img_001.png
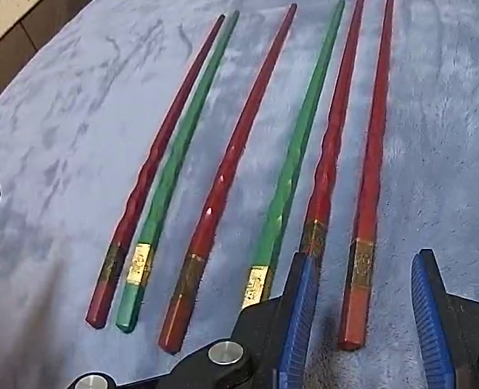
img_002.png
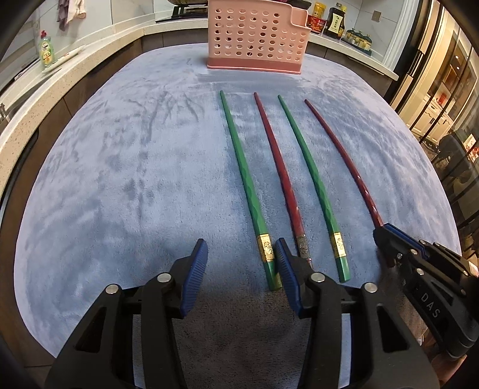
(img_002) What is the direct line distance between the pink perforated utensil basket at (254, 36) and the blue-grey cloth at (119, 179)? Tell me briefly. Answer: Straight line: 29.9 cm.
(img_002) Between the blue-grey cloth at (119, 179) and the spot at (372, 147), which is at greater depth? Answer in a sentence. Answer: It would be the spot at (372, 147).
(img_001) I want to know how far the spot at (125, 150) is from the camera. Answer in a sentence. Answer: The depth is 25.8 cm.
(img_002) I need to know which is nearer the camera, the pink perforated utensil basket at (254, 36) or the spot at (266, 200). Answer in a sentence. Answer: The spot at (266, 200) is closest.
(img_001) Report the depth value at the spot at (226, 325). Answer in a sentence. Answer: It's roughly 16.1 cm from the lens.
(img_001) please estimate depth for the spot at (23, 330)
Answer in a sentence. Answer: I'd say 20.0 cm.
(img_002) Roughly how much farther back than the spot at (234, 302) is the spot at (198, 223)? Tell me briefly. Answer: 2.6 cm.
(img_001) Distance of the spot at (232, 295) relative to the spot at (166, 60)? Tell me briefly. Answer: 20.0 cm or so.
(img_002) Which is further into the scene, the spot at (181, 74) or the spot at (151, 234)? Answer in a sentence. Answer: The more distant is the spot at (181, 74).
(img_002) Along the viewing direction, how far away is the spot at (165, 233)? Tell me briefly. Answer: Estimated at 12.3 cm.
